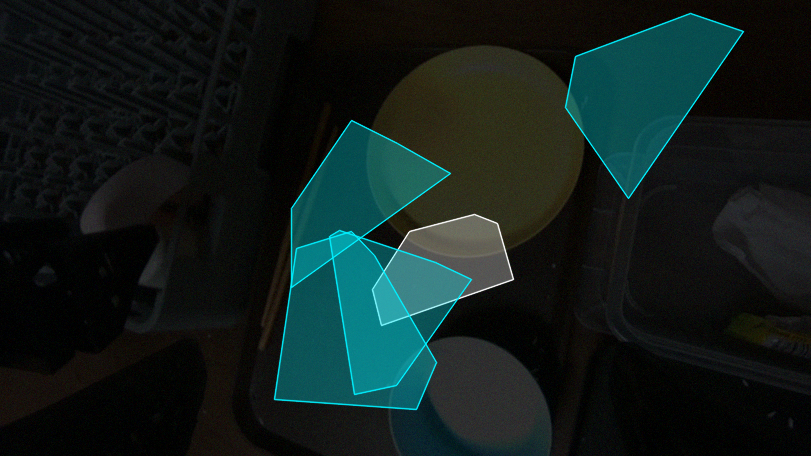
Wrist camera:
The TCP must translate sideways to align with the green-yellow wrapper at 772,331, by 23.6 cm right.
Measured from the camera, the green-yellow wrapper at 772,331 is 26.0 cm away.
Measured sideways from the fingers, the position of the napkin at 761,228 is 24.1 cm right.
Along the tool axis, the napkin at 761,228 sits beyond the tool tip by 17.9 cm.
